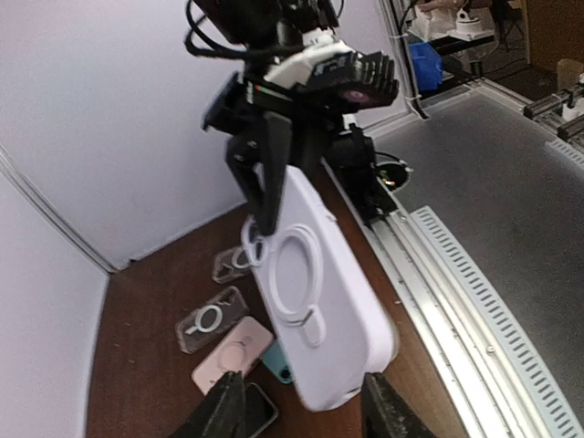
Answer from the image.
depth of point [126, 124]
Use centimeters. 61.1 cm
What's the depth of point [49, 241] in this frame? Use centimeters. 65.4 cm
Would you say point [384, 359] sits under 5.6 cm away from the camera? no
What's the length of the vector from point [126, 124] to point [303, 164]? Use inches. 23.9 in
